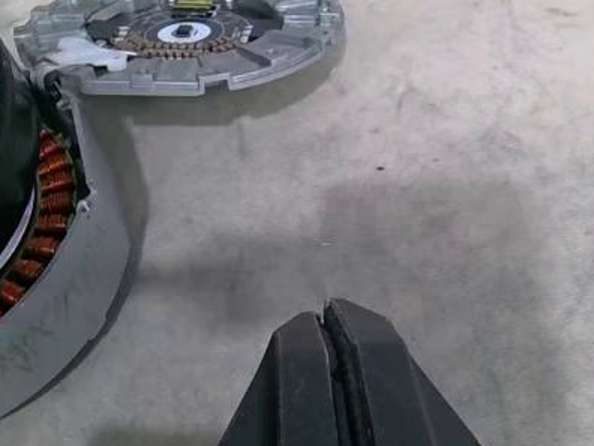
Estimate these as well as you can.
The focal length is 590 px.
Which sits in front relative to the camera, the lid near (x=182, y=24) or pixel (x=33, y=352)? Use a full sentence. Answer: Between the lid near (x=182, y=24) and pixel (x=33, y=352), the one that comes first in depth is pixel (x=33, y=352).
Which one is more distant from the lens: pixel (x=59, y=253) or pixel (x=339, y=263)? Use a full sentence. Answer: Of pixel (x=59, y=253) and pixel (x=339, y=263), the more remote from the camera is pixel (x=339, y=263).
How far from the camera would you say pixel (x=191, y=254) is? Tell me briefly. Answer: Pixel (x=191, y=254) appears at a camera distance of 14.2 cm.
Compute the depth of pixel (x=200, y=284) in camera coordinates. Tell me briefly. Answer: The scene depth at pixel (x=200, y=284) is 13.7 cm.
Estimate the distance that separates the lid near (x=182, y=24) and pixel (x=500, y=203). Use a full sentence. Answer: The direct distance between the lid near (x=182, y=24) and pixel (x=500, y=203) works out to 10.4 cm.
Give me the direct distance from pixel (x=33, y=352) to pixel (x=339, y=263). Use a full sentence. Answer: Measured point to point, pixel (x=33, y=352) and pixel (x=339, y=263) are 6.9 cm apart.
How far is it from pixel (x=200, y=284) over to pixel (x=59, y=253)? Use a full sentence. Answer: In the real scene, pixel (x=200, y=284) and pixel (x=59, y=253) are separated by 3.6 cm, point to point.
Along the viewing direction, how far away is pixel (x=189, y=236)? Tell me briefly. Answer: The camera is separated from pixel (x=189, y=236) by 14.5 cm.
